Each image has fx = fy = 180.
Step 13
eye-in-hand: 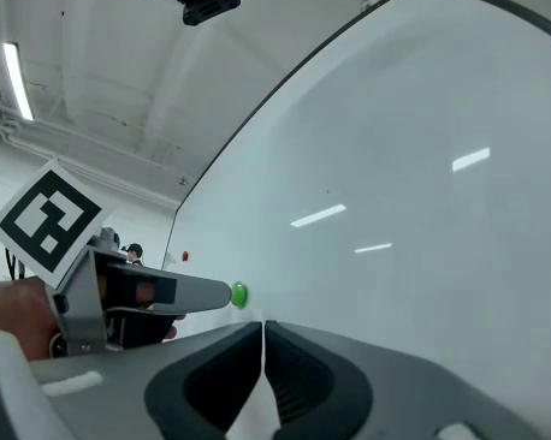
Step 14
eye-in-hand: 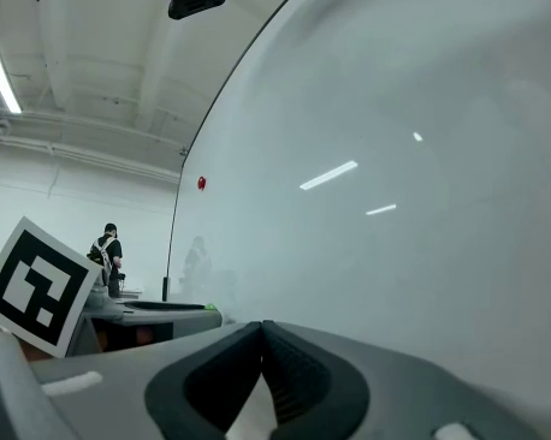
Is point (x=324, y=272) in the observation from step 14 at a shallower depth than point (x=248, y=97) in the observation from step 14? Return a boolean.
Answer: True
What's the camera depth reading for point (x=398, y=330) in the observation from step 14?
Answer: It's 7.0 centimetres away.
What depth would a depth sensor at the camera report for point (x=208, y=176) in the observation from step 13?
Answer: It's about 53.4 centimetres away.
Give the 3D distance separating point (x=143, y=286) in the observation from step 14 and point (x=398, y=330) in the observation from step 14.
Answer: It comes to 341.1 centimetres.
